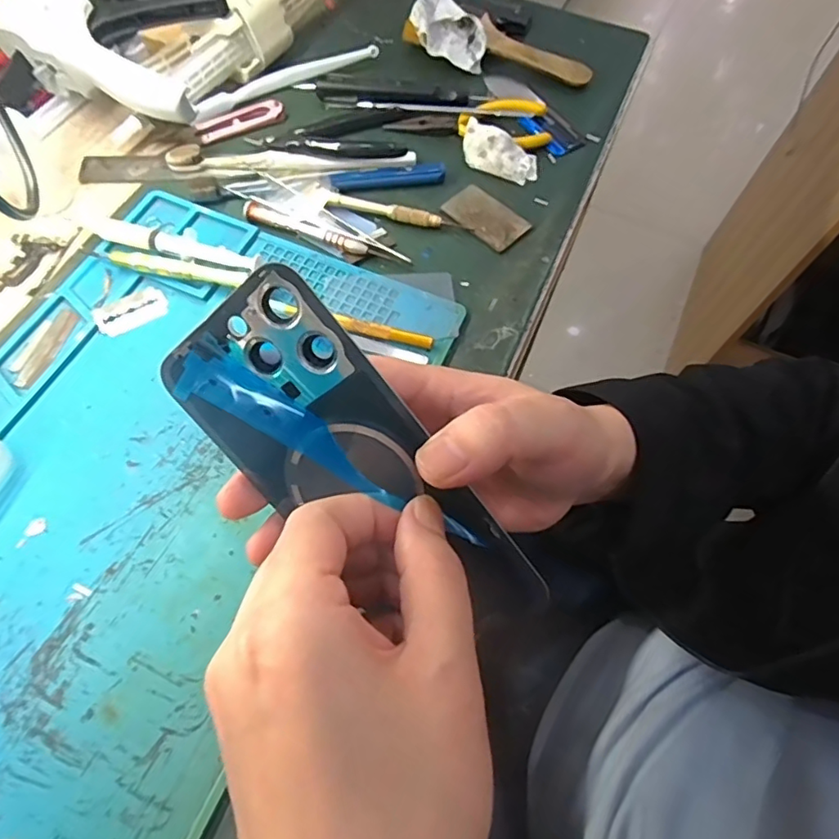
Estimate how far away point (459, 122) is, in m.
0.44
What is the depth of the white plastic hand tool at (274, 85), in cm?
46.3
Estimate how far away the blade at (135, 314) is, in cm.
35.9
